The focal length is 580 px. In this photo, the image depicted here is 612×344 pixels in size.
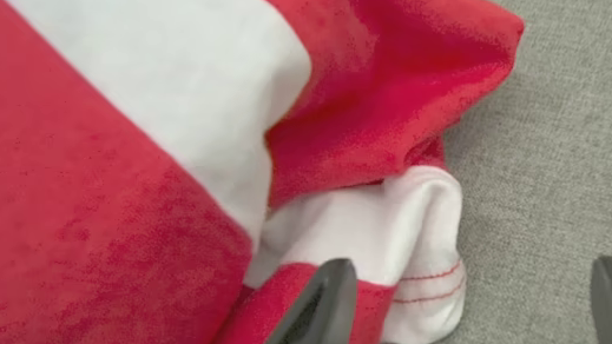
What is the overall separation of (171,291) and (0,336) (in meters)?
0.026

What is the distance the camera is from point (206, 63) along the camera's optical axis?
0.110m

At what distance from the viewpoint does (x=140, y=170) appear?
0.107 meters

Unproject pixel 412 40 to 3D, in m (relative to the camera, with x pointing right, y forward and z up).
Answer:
(0.026, 0.143, 0.032)

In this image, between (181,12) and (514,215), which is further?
(514,215)

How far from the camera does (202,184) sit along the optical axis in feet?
0.359

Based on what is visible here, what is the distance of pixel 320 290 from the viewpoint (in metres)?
0.093

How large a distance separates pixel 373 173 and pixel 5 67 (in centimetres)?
7.0

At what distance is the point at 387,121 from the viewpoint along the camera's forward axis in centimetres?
14.2

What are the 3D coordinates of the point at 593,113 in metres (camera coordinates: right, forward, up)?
(0.082, 0.156, 0.018)

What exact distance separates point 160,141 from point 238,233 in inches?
0.88

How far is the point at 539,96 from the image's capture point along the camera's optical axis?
0.166m

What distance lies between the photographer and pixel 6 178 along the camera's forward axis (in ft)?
0.351

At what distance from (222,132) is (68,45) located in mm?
28

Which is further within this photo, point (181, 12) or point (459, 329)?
point (459, 329)

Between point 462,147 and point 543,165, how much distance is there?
24 mm

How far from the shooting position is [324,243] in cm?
13.5

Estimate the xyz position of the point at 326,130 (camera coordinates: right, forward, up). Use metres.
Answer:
(0.005, 0.141, 0.010)

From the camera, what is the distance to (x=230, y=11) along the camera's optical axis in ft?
0.372

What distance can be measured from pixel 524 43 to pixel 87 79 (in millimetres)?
130
